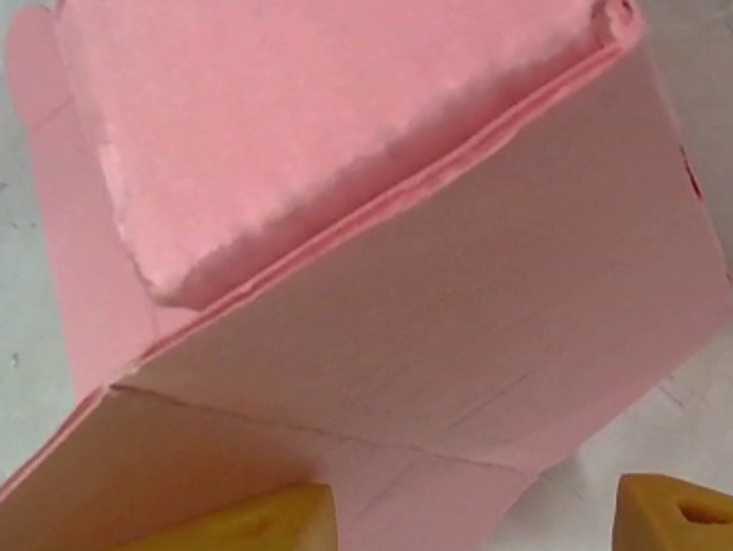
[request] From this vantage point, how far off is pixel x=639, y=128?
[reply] ~64 mm.
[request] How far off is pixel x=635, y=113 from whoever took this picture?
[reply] ~62 mm.
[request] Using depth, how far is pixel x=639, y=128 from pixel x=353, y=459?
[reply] ~49 mm.
